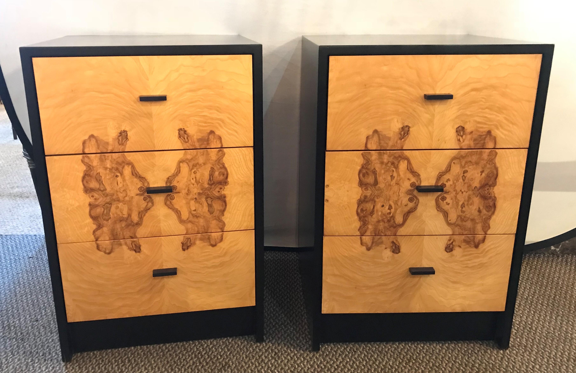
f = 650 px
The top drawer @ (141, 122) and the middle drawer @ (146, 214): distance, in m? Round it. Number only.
0.2
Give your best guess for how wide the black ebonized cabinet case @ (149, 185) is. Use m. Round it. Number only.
0.5
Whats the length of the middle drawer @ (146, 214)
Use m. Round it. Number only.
0.4
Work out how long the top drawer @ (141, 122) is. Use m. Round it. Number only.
0.4
